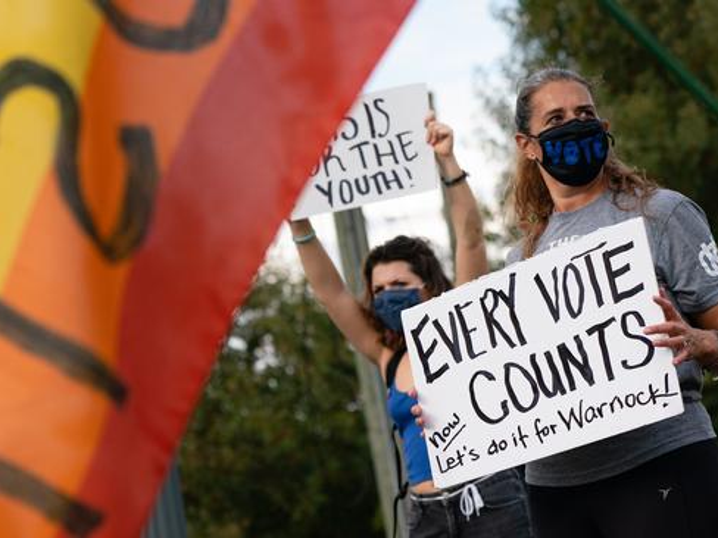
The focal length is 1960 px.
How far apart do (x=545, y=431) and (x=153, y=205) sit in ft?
6.47

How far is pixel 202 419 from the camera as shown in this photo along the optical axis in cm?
3737

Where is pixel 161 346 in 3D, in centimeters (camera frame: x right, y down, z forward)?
(-28, 11, 275)

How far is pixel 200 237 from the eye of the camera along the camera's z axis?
2.79 metres

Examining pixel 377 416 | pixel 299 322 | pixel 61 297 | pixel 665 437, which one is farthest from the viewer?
pixel 299 322

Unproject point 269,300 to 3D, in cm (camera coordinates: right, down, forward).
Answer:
(-166, 59, 3655)

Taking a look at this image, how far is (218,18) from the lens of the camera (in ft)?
9.35

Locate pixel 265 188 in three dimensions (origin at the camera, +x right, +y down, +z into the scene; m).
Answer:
(-0.14, -0.12, 2.84)

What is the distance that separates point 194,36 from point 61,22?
0.19 meters

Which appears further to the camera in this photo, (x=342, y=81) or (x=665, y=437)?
(x=665, y=437)

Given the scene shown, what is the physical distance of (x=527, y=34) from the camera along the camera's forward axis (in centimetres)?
2983

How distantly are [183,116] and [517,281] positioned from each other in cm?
199

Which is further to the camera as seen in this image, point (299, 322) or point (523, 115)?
point (299, 322)

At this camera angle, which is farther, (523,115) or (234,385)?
(234,385)

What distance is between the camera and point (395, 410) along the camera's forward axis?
18.8ft

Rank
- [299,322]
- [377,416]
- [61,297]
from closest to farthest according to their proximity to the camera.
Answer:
[61,297]
[377,416]
[299,322]

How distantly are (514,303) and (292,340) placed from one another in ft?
104

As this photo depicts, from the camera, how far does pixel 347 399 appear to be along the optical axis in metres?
37.1

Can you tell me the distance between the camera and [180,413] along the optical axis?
9.00 feet

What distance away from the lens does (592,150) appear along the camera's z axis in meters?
4.50

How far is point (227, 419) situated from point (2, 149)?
3433 cm

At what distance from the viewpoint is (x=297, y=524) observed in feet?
125

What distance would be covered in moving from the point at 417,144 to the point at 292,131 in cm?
481
